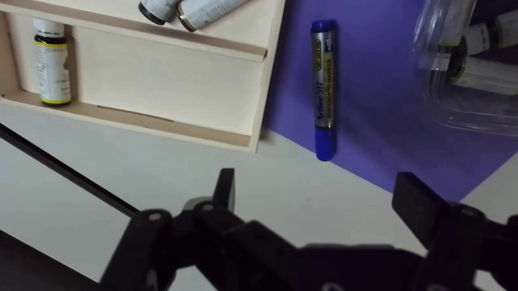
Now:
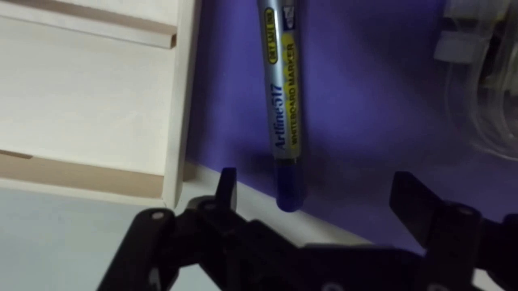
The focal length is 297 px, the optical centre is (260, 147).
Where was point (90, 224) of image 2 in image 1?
[200, 165]
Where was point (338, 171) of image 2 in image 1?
[357, 137]
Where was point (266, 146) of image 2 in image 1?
[312, 119]
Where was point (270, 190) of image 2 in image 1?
[313, 148]
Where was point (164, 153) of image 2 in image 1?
[249, 122]
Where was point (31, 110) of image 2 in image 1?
[178, 94]
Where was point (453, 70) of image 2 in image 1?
[431, 74]
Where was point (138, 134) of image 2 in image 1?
[235, 110]
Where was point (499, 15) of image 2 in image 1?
[454, 43]
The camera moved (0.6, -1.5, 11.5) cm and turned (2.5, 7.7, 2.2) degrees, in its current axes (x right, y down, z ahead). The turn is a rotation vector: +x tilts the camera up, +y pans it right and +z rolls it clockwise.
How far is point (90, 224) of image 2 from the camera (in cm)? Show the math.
In image 1: (200, 165)
Lens distortion: small
Without the rotation = (200, 165) rotated by (-2.5, -7.7, -2.2) degrees = (158, 182)
Disparity in x = 158 − 90 = 68 px
Pixels from centre = 158 − 260 = -102 px
Depth = (focal length × move right − pixels from centre × move ahead) ÷ disparity = (297 × 0.6 − (-102) × 11.5) ÷ 68 = (178.2 − (-1173)) ÷ 68 = 1351.2 ÷ 68 = 19.9 cm
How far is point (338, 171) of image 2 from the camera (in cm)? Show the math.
In image 1: (357, 137)
Lens distortion: small
Without the rotation = (357, 137) rotated by (-2.5, -7.7, -2.2) degrees = (314, 147)
Disparity in x = 314 − 338 = -24 px
Pixels from centre = 314 − 260 = 54 px
Depth = (focal length × move right − pixels from centre × move ahead) ÷ disparity = (297 × 0.6 − 54 × 11.5) ÷ (-24) = (178.2 − 621) ÷ (-24) = -442.8 ÷ (-24) = 18.4 cm
